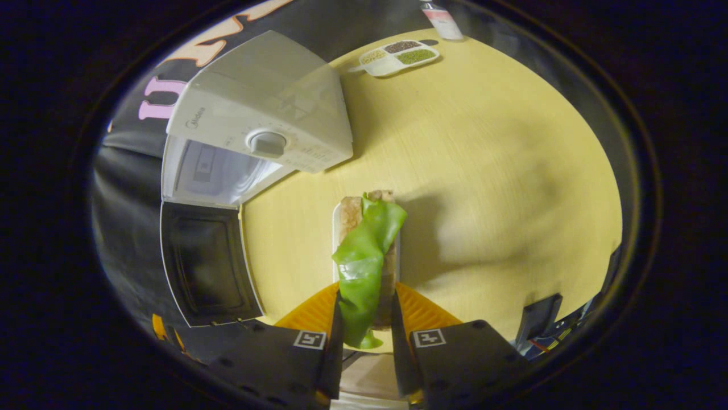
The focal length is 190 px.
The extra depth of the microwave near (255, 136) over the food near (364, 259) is 4.4 cm.
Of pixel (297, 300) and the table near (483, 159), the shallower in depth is the table near (483, 159).
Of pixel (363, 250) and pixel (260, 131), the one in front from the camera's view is pixel (363, 250).
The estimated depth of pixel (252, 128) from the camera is 14.2 cm.
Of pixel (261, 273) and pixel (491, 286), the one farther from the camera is pixel (261, 273).
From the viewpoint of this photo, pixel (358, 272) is 10.6 cm away.
